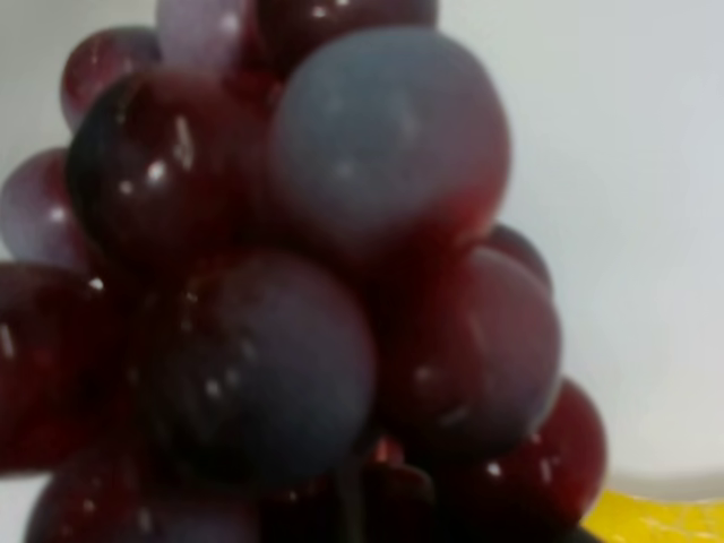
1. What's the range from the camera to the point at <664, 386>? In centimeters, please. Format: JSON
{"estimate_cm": 33.6}
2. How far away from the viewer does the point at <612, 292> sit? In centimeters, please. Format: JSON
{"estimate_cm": 35.3}
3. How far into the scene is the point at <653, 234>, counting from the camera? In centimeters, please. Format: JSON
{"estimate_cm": 35.4}
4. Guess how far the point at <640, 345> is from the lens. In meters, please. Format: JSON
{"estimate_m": 0.344}
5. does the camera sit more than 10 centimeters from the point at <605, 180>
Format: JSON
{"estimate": true}
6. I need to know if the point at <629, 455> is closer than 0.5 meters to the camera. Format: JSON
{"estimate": true}
